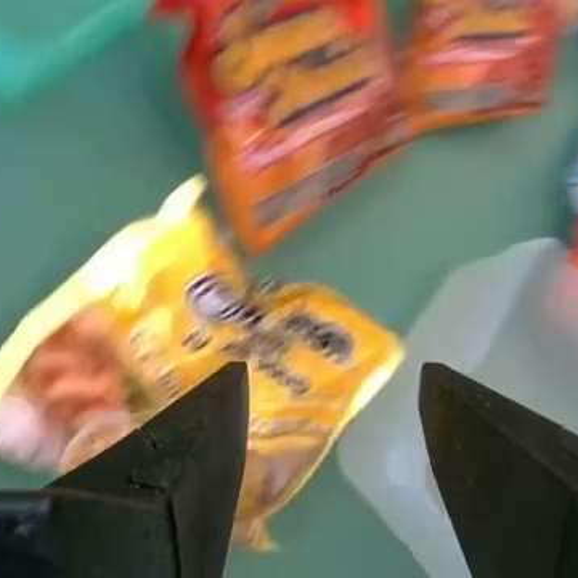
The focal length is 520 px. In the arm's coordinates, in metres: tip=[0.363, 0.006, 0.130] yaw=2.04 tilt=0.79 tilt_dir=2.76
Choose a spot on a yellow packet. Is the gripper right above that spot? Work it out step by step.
Yellow packet: at (172, 362)
Going straight down, the gripper lands at: (167, 379)
Offset right in the image: about 0.002 m
Offset up in the image: about 0.006 m
Image right, in the arm's axes = (cos(yaw), sin(yaw)) = (cos(2.04), sin(2.04)) = (-0.452, 0.892)
Image up, in the arm's axes = (-sin(yaw), cos(yaw)) = (-0.892, -0.452)
Move = offset right * image right + offset up * image up = 0.002 * (-0.452, 0.892) + 0.006 * (-0.892, -0.452) = (-0.006, -0.001) m
New position = tip + move = (0.363, 0.006) + (-0.006, -0.001) = (0.357, 0.005) m
Distance to move = sqrt((-0.006)^2 + (-0.001)^2) = 0.006 m
Lined up (within 0.02 m)? 0.006 < 0.02, so yes
